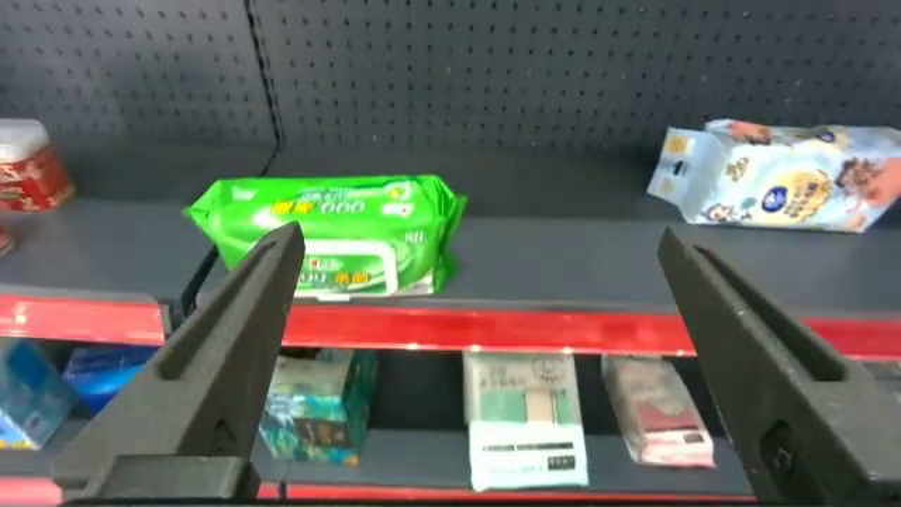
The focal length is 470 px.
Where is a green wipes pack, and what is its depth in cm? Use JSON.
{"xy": [327, 231], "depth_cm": 36.4}
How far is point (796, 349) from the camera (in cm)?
8.7
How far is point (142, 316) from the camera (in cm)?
42.8
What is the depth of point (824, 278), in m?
0.454
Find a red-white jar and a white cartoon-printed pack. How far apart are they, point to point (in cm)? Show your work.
Red-white jar: at (21, 166), depth ≈ 47.8 cm
White cartoon-printed pack: at (782, 178), depth ≈ 47.2 cm
Difference across the image ≈ 77.6 cm
Depth difference = 47.8 − 47.2 = 0.6 cm
Total distance = √(difference across the image² + depth difference²) = √(77.6² + 0.6²) = 77.6 cm
